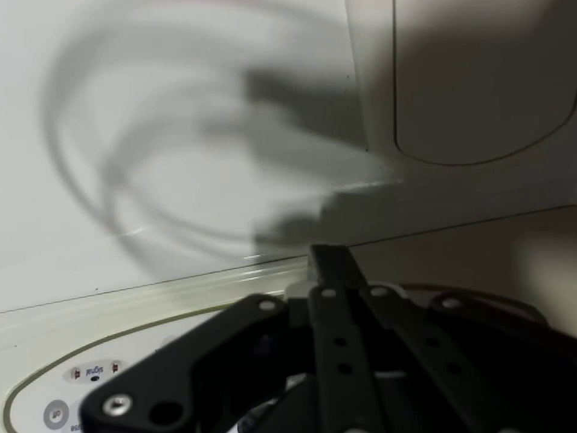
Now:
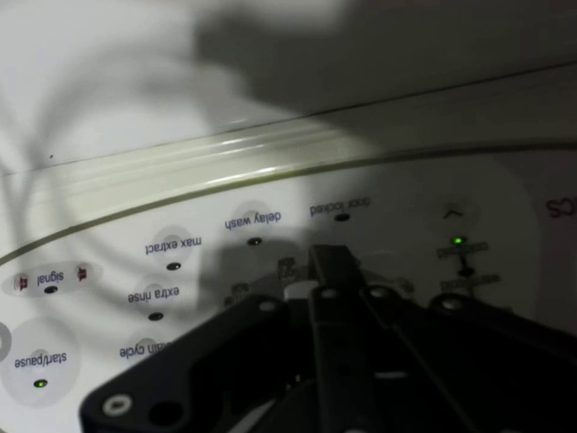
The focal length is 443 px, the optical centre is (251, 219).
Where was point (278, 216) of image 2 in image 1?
hidden
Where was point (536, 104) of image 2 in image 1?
[393, 259]
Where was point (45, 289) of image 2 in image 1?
[91, 378]
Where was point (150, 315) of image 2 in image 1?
hidden
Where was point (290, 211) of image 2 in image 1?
hidden
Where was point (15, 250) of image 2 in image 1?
[71, 352]
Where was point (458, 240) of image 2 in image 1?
hidden
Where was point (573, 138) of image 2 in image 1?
[414, 281]
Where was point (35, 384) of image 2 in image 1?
out of view
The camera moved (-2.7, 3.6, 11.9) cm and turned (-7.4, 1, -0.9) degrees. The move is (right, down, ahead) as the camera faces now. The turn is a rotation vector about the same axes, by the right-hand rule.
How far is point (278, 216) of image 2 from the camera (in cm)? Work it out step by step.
Same point in image 1: hidden, so can't triangulate
Depth ≈ 18.6 cm
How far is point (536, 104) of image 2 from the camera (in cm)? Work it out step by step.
Same point in image 1: (393, 259)
Lens distortion: small
With the camera's turn undone = (393, 259) rotated by (7.4, -1, 0.9) degrees = (384, 204)
Shift in x = 384 − 536 = -152 px
Pixels from centre = 384 − 251 = 133 px
Depth = (focal length × move right − pixels from centre × move ahead) ÷ shift = (443 × (-2.7) − 133 × 11.9) ÷ (-152) = (-1196.1 − 1582.7) ÷ (-152) = -2778.8 ÷ (-152) = 18.3 cm
